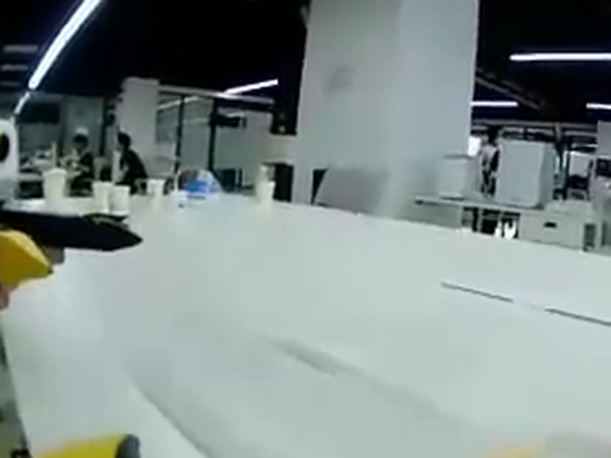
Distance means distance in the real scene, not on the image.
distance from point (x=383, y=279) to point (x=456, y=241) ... 479 mm.
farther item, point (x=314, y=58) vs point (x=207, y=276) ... Point (x=314, y=58).
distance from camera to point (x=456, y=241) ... 1094 mm.
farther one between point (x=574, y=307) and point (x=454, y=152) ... Point (x=454, y=152).
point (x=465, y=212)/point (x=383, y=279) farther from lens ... Point (x=465, y=212).
